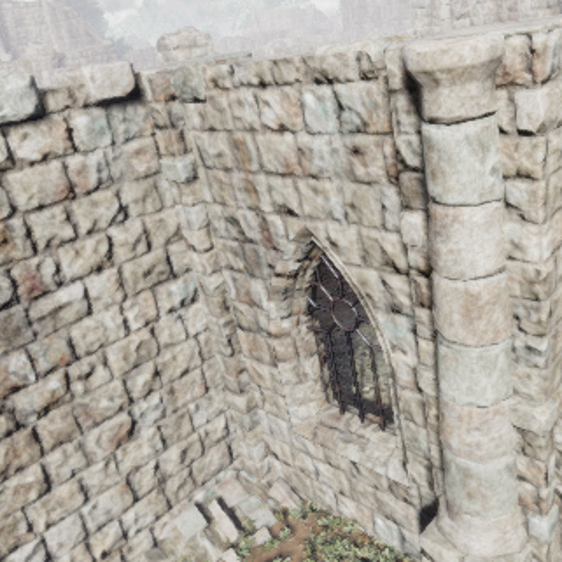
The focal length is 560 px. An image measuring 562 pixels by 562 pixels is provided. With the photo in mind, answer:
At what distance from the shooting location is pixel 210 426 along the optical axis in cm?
887

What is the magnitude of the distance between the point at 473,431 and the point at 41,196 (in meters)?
5.18

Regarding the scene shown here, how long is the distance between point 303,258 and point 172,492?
426cm

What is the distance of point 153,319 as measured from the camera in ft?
25.7

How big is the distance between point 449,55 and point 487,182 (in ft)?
3.18

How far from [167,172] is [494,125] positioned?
15.3ft

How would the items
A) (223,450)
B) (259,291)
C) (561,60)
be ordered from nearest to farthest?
1. (561,60)
2. (259,291)
3. (223,450)

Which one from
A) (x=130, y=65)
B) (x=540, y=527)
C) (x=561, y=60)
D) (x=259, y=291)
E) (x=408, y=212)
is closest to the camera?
(x=561, y=60)

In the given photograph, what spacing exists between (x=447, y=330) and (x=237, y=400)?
4.76m

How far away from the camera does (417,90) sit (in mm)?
4032

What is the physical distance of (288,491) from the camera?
905cm

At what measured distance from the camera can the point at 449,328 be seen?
458 centimetres

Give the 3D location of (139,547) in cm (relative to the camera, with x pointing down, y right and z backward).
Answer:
(374, -194, -847)

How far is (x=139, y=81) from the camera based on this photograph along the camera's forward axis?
699 cm

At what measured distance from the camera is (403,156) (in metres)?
4.56

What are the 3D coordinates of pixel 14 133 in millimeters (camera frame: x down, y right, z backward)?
(-1569, -2745, -6252)

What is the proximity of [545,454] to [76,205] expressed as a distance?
5.67 metres

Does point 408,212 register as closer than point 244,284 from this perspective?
Yes

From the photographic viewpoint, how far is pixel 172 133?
23.1ft

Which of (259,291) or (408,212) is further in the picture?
(259,291)

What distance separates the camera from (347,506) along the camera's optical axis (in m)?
8.21

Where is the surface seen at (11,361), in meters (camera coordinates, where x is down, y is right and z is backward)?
(0.87, -2.95, -6.77)

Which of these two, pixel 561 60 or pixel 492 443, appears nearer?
pixel 561 60
